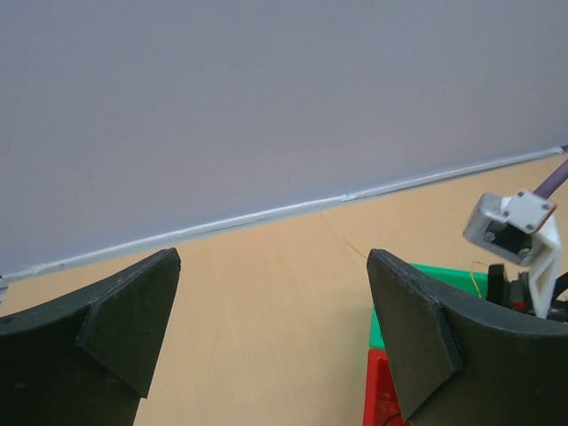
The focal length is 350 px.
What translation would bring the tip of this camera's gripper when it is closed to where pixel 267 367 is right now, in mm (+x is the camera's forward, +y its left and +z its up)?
(247, 16, -156)

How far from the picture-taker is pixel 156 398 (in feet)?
1.231

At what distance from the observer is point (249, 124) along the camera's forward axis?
525 mm

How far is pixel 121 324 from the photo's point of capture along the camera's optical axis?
0.099 m

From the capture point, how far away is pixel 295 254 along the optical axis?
1.768 ft

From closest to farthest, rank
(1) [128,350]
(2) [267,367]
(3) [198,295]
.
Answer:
(1) [128,350] → (2) [267,367] → (3) [198,295]

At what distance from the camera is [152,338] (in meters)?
0.122

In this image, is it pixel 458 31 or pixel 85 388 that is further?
pixel 458 31

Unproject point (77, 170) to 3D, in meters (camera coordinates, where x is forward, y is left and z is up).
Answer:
(0.488, 0.296, 0.067)

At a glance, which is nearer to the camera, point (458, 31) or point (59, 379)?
point (59, 379)

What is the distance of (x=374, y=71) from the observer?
1.754 feet

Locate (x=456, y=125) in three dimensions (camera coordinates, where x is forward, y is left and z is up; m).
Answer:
(0.649, -0.320, 0.174)

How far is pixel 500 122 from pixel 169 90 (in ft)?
2.033

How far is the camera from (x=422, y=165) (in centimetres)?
68.4

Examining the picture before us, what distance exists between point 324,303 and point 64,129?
0.412 metres

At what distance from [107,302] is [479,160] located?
2.596ft

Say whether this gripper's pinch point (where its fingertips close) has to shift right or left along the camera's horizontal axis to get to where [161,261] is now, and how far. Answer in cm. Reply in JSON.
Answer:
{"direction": "left", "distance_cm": 4.2}

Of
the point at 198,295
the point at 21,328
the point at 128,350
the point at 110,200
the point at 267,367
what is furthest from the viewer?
the point at 110,200

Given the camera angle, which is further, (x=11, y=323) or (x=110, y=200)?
(x=110, y=200)

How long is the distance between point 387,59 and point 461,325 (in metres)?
0.541

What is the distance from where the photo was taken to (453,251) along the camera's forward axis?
20.80 inches

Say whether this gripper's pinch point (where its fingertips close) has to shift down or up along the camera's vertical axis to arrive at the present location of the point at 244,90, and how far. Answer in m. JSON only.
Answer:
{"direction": "up", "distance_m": 0.197}

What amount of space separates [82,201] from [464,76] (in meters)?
0.653

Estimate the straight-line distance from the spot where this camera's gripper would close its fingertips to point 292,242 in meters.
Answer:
0.413

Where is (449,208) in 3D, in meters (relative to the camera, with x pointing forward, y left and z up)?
(0.612, -0.289, 0.017)

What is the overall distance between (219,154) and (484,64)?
473 millimetres

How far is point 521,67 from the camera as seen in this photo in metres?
0.614
